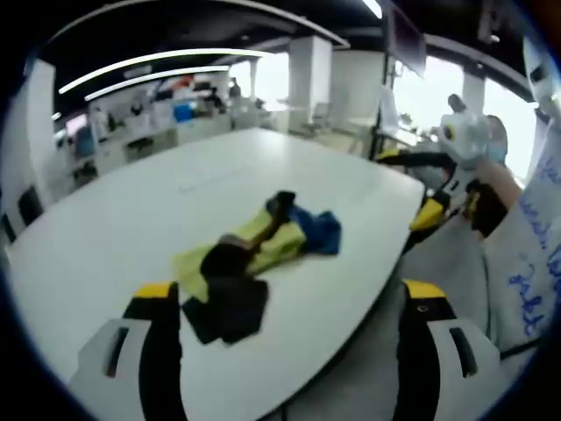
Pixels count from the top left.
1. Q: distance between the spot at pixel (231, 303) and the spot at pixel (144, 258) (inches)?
Around 9.2 in, point to point.
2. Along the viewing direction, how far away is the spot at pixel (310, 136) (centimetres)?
386.6 cm.
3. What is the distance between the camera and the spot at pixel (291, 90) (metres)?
Estimated at 4.197 m.
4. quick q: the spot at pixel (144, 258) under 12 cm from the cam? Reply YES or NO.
NO.
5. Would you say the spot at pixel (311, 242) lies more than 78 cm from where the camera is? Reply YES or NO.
NO.
